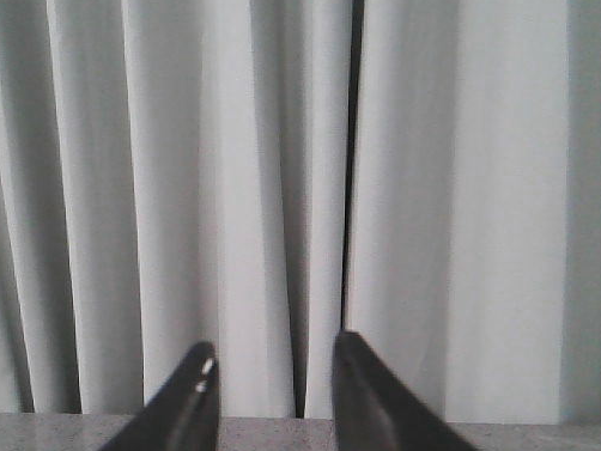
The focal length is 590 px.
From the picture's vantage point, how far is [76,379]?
771 millimetres

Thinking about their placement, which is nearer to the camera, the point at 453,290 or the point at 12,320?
the point at 453,290

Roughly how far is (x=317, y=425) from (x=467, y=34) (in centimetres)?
45.8

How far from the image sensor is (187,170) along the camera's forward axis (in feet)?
2.318

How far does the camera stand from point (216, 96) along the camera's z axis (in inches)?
26.38

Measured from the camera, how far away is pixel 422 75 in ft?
2.089

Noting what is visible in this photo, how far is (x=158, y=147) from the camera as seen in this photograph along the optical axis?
2.239 ft

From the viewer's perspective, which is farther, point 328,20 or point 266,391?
point 266,391

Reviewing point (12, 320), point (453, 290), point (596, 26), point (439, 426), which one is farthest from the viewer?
point (12, 320)

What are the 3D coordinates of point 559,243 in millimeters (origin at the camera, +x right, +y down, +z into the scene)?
(267, 18, 629)

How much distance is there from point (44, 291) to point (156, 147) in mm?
237

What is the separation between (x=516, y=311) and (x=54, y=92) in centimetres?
60.4

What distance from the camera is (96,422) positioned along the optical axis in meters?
0.698

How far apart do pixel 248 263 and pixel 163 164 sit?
155mm

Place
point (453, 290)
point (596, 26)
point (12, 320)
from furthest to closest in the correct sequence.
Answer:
point (12, 320)
point (453, 290)
point (596, 26)

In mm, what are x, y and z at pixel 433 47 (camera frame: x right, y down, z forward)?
(141, -189, 635)

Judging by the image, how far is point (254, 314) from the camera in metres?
0.687

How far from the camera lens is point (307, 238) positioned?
67.7cm

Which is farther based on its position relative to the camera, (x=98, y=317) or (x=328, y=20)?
(x=98, y=317)

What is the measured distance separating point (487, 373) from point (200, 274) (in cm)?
35.5

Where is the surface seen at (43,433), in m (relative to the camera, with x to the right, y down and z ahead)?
(-0.296, 0.240, 0.672)

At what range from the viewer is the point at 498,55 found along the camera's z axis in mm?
630

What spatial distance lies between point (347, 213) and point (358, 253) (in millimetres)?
47
